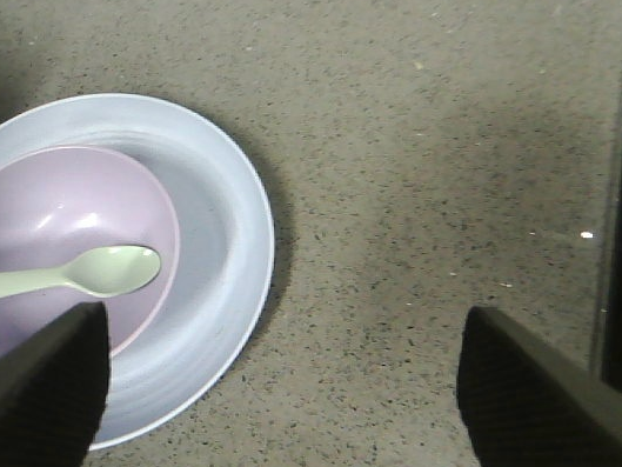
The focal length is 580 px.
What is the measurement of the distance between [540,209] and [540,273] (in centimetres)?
4.5

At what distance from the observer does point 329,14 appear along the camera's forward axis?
457 millimetres

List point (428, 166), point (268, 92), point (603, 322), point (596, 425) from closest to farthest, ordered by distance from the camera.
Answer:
1. point (596, 425)
2. point (603, 322)
3. point (428, 166)
4. point (268, 92)

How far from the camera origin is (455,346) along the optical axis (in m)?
0.350

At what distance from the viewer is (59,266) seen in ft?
1.170

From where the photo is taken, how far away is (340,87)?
0.427 metres

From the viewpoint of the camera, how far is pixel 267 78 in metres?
0.431

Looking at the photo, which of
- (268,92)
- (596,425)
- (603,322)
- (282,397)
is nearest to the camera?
(596,425)

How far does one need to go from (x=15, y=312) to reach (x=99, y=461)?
0.099 metres

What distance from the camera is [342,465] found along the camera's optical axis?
0.323 metres

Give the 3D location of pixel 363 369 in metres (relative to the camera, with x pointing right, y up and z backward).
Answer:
(0.030, -0.079, -0.343)

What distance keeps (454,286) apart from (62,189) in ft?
0.827

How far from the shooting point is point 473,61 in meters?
0.437

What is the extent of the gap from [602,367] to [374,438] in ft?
0.456

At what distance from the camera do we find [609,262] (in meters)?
0.374

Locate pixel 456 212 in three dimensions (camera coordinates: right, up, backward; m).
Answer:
(0.096, 0.014, -0.385)

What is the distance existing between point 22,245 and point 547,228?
332 mm

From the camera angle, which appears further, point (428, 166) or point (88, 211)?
point (428, 166)

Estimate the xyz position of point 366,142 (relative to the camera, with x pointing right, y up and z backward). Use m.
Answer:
(0.039, 0.064, -0.407)

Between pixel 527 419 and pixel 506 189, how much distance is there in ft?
1.061

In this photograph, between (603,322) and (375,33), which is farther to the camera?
(375,33)

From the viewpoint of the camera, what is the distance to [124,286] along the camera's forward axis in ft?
1.135

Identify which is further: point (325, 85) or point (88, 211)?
point (325, 85)
